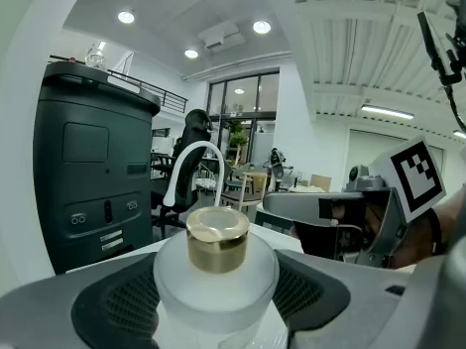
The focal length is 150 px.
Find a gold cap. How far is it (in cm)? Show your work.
Pixel: (216, 230)
Edges: (187, 240), (246, 240)
Size in the image = 246 − 187 = 59 px
Real size ≈ 2.5 cm
Depth = focal length × real size ÷ size in the image = 150 × 2.5 ÷ 59 = 6.4 cm
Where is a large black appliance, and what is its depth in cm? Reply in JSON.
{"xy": [93, 120], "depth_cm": 38.6}
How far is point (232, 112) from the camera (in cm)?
573.3
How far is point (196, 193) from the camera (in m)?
1.329
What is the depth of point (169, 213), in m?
1.588
